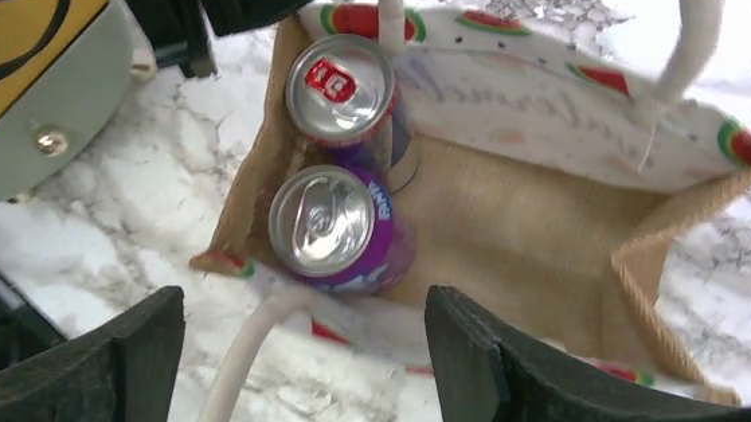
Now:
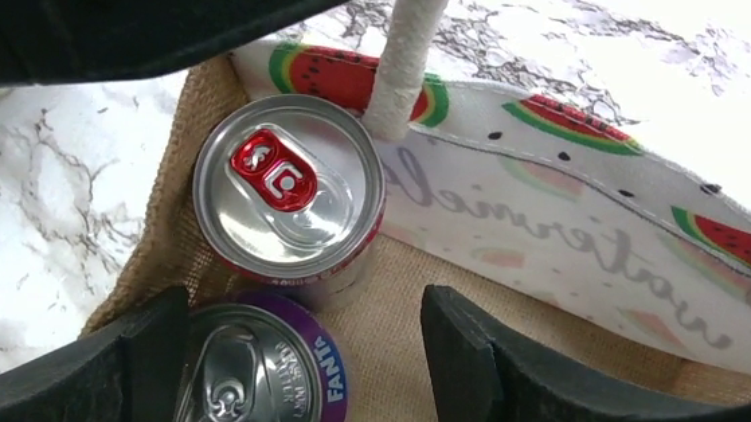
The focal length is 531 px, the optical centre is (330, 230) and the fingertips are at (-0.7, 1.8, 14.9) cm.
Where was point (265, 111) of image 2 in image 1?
[322, 47]
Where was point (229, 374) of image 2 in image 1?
[319, 206]
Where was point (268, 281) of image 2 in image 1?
[333, 145]
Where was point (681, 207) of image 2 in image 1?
[568, 62]
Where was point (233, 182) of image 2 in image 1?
[308, 91]
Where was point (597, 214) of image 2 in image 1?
[540, 82]
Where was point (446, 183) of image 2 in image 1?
[446, 80]
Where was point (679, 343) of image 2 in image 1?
[639, 176]
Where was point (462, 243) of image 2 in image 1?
[479, 130]
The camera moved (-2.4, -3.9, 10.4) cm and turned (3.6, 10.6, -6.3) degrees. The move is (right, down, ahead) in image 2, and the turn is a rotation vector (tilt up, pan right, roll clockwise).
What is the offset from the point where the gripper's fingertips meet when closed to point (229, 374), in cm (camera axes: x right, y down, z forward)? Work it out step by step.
Match in image 1: (319, 206)
Lens distortion: small
With the camera's turn undone = (319, 206) rotated by (-3.6, -10.6, 6.3) degrees = (220, 233)
Parallax in y = 233 - 374 = -141 px
Pixels from centre = 233 - 230 = 3 px
Depth = (focal length × move down - pixels from centre × move ahead) / parallax = (531 × (-3.9) - 3 × 10.4) / (-141) = (-2070.9 - 31.2) / (-141) = -2102.1 / (-141) = 14.9 cm
Right of the camera = (x - centre x) × depth / focal length = (229 - 330) × 14.9 / 531 = -2.8 cm
Down from the camera = (y - centre y) × depth / focal length = (374 - 230) × 14.9 / 531 = 4.0 cm
Offset = (right, down, depth) - fingertips = (-2.8, 4.0, 14.9) - (-0.7, 1.8, 14.9) = (-2.1, 2.2, 0.0) cm
Between the fingers? maybe
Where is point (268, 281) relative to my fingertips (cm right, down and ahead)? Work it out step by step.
Match in image 1: (333, 145)
Lens distortion: small
With the camera's turn undone = (333, 145) rotated by (-3.6, -10.6, 6.3) degrees = (242, 173)
Parallax in y = 173 - 281 = -108 px
Pixels from centre = 173 - 230 = -57 px
Depth = (focal length × move down - pixels from centre × move ahead) / parallax = (531 × (-3.9) - (-57) × 10.4) / (-108) = (-2070.9 - (-592.8)) / (-108) = -1478.1 / (-108) = 13.7 cm
Right of the camera = (x - centre x) × depth / focal length = (268 - 330) × 13.7 / 531 = -1.6 cm
Down from the camera = (y - centre y) × depth / focal length = (281 - 230) × 13.7 / 531 = 1.3 cm
Offset = (right, down, depth) - fingertips = (-1.6, 1.3, 13.7) - (-0.7, 1.8, 14.9) = (-0.9, -0.5, -1.2) cm
Between the fingers? maybe
